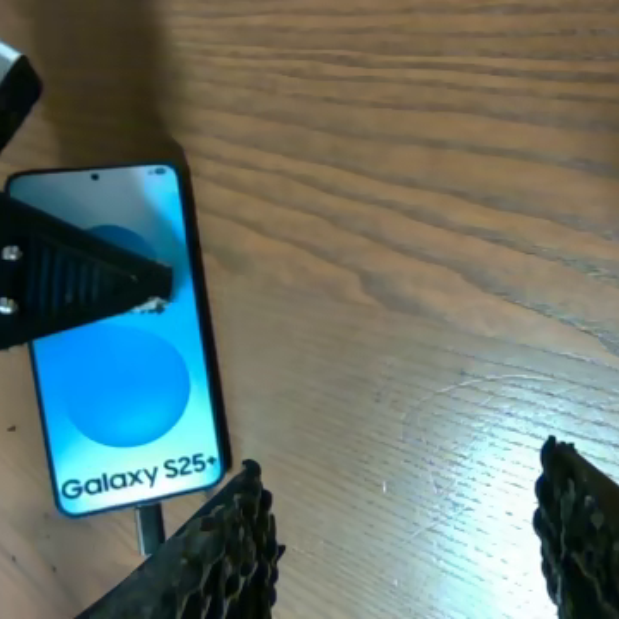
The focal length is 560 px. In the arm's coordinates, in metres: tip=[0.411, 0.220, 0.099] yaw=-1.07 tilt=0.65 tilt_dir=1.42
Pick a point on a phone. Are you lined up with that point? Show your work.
Phone: pixel (126, 375)
Spot straight below the gripper: (550, 399)
Error right in the picture ≈ -0.191 m
Error up in the picture ≈ -0.007 m, ignoring height (the point only appears above the landing spot because of the viewpoint)
Picture right, in the arm's axes = (cos(yaw), sin(yaw)) = (cos(-1.07), sin(-1.07)) = (0.480, -0.877)
Picture up, in the arm's axes = (-sin(yaw), cos(yaw)) = (0.877, 0.480)
Move = error right · picture right + error up · picture up = -0.191 · (0.480, -0.877) + (-0.007) · (0.877, 0.480) = (-0.098, 0.164) m
Goal = tip + move = (0.411, 0.220) + (-0.098, 0.164) = (0.313, 0.384) m
Distance to move = √((-0.098)² + 0.164²) = 0.191 m
Lined up (within 0.02 m)? 0.191 ≥ 0.02, so no
